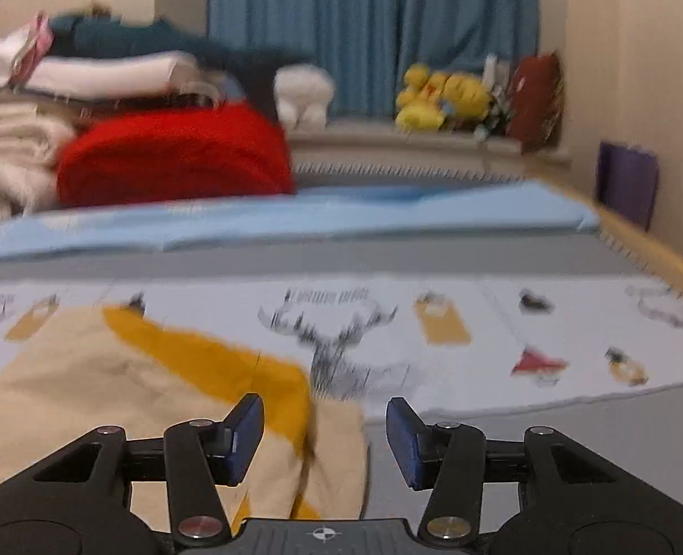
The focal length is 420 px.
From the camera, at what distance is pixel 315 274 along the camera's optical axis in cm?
68.9

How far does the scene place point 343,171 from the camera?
1.332 metres

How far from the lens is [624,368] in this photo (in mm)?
453

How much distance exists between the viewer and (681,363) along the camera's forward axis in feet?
1.480

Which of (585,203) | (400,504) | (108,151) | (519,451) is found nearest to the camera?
(519,451)

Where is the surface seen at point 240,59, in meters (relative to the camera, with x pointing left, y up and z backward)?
(0.253, 0.565, -0.963)

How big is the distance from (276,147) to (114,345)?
73.7cm

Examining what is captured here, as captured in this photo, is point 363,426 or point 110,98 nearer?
point 363,426

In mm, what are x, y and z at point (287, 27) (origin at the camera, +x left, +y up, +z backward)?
(251, 1220, -1788)

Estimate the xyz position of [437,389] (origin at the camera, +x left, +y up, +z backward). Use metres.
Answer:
(-0.103, -0.119, -0.435)

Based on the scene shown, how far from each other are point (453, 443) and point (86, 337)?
390 mm

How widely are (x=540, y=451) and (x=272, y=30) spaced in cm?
215.5

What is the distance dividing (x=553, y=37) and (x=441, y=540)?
1.750 meters

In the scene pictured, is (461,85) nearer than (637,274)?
No

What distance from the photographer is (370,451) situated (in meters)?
0.354

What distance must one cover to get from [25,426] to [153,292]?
1.306 feet

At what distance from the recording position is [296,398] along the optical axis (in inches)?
13.54

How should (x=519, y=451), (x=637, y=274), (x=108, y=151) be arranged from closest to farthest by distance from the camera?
1. (x=519, y=451)
2. (x=637, y=274)
3. (x=108, y=151)

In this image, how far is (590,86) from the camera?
1.204 meters

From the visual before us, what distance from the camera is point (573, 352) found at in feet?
1.613

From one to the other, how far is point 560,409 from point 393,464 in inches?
7.92

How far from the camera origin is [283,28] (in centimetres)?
179.1
